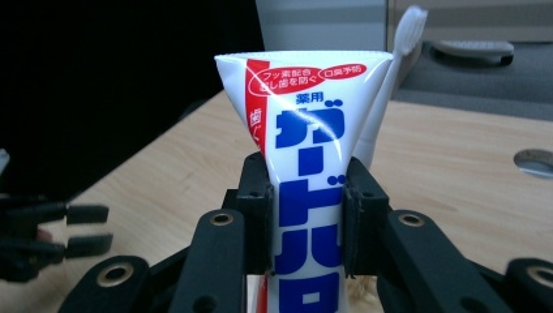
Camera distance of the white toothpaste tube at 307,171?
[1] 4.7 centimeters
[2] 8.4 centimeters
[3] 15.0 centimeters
[2]

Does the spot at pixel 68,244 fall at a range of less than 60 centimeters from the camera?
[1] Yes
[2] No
[1]

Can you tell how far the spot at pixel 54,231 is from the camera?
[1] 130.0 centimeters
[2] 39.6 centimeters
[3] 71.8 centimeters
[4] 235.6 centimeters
[2]

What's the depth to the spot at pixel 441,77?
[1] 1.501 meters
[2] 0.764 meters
[1]

